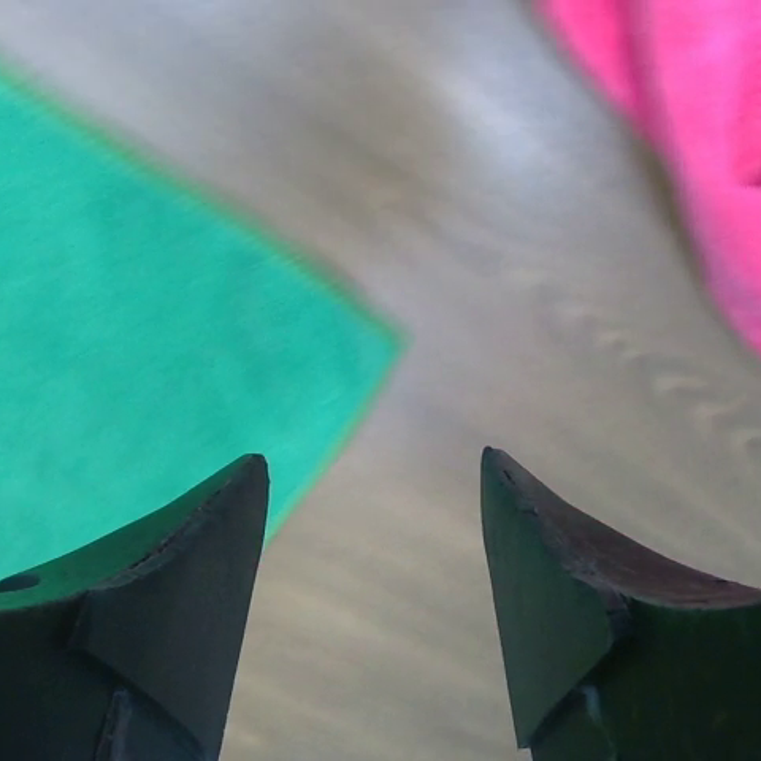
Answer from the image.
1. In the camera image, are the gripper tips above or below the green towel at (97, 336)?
below
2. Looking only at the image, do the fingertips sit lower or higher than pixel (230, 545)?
higher
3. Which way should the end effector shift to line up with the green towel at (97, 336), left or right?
left
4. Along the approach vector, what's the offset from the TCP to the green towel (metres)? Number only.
0.082
